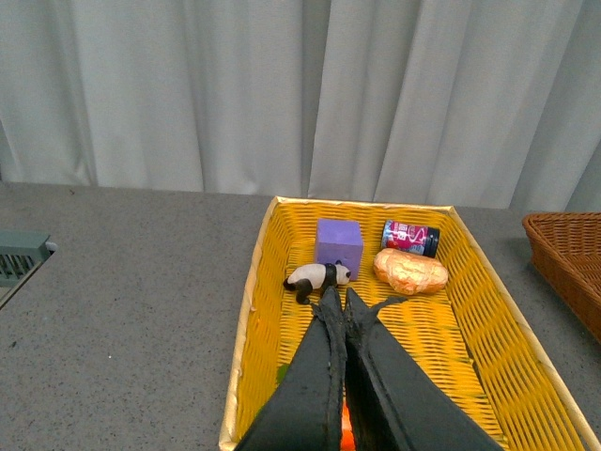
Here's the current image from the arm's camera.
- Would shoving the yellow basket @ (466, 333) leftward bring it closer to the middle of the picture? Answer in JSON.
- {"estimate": "yes"}
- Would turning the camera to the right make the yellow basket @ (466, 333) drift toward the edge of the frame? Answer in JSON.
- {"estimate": "no"}
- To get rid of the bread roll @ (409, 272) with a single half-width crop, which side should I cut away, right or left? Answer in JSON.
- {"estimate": "right"}
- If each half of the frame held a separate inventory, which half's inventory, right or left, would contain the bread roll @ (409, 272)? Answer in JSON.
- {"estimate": "right"}
